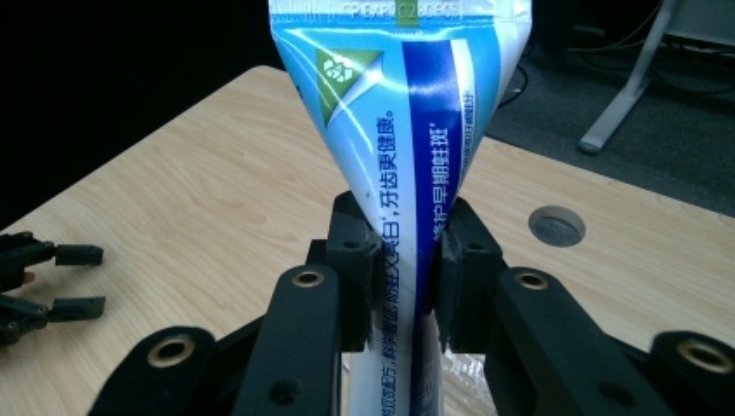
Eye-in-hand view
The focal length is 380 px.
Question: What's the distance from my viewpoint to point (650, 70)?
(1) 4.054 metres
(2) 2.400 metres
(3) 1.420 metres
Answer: 3

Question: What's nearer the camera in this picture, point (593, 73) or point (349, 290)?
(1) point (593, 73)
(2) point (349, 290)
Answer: 2

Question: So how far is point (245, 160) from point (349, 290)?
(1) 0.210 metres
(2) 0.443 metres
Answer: 2

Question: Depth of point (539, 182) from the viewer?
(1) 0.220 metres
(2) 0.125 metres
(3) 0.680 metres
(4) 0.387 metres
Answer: 4

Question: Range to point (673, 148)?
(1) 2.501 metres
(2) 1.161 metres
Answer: 2

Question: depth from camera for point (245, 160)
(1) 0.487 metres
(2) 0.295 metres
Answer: 1

